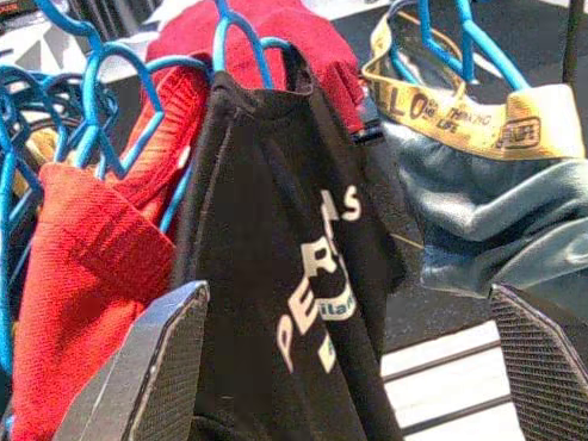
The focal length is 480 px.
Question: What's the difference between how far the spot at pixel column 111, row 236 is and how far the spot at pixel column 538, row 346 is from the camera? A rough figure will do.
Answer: approx. 8 cm

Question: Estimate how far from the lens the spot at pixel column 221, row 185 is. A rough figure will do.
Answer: approx. 20 cm

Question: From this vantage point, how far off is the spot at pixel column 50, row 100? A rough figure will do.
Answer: approx. 30 cm

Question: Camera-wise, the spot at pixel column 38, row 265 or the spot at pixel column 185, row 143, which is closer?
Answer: the spot at pixel column 38, row 265

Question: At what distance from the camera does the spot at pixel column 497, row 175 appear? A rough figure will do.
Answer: approx. 24 cm

